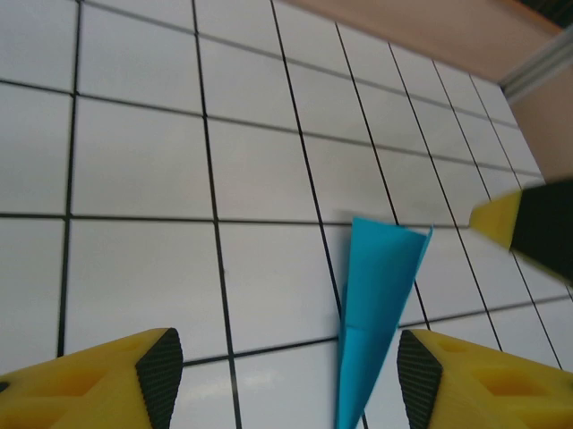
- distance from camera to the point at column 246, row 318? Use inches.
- 10 inches.
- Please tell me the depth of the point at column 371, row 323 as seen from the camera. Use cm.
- 30 centimeters.
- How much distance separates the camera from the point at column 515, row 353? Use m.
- 0.38 meters.
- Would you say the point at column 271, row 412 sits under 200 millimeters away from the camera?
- No.
